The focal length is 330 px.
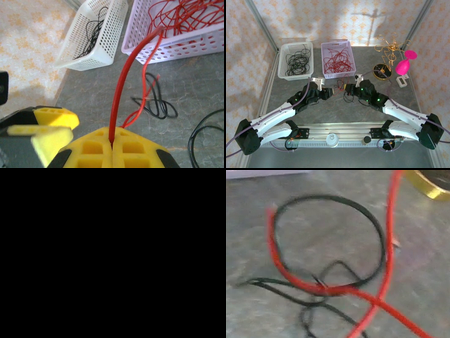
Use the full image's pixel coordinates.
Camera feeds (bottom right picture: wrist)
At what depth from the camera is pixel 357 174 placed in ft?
1.403

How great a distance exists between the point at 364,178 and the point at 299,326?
0.227 meters

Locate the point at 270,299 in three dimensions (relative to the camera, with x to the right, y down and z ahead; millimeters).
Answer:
(-58, 39, 282)

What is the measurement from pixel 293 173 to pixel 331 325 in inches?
6.71

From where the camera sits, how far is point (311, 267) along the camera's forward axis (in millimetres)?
321

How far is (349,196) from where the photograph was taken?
1.307 feet

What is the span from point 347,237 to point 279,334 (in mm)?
140

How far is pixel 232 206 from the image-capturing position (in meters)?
0.304

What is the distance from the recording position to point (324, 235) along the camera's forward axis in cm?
35.0

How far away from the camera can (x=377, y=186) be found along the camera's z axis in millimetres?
439

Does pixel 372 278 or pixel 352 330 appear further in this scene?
pixel 372 278

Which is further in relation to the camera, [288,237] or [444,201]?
[444,201]

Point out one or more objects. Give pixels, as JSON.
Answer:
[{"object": "thin black cable", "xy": [330, 198]}]

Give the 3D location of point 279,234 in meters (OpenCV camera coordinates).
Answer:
(-0.056, -0.018, 0.318)

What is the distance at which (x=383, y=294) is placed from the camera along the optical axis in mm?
352

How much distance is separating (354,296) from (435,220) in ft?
0.693

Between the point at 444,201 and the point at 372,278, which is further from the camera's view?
the point at 444,201

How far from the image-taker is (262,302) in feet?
0.905
